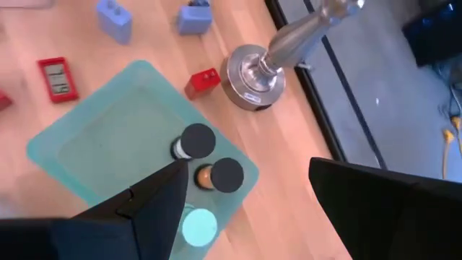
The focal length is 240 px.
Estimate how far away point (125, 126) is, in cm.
37.1
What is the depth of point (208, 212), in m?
0.294
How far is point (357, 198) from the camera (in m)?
0.073
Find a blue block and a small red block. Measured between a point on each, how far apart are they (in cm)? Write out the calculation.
Blue block: pixel (195, 15), depth ≈ 40.8 cm
Small red block: pixel (204, 80), depth ≈ 38.0 cm
Offset across the image ≈ 12.1 cm
Depth offset = 40.8 - 38.0 = 2.8 cm
Straight-line distance = sqrt(offset across the image^2 + depth offset^2) = sqrt(12.1^2 + 2.8^2) = 12.4 cm
